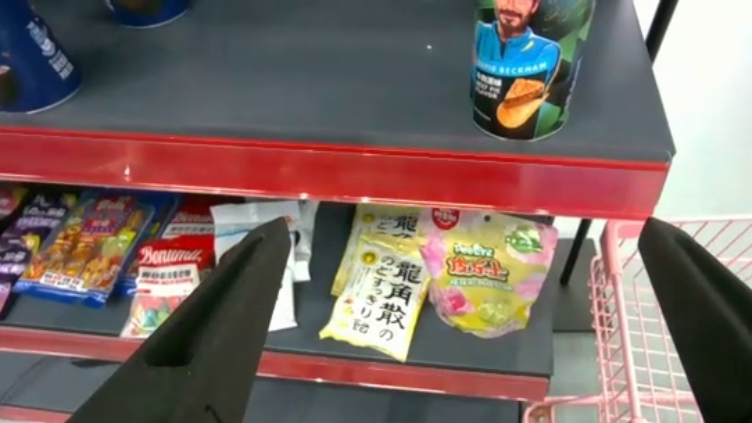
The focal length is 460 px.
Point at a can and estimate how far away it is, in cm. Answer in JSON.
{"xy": [532, 32], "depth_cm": 22.3}
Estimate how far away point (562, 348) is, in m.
1.183
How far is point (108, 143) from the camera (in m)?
0.313
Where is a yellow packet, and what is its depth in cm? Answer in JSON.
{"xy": [380, 298], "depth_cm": 67.0}
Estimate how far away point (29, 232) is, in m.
0.789
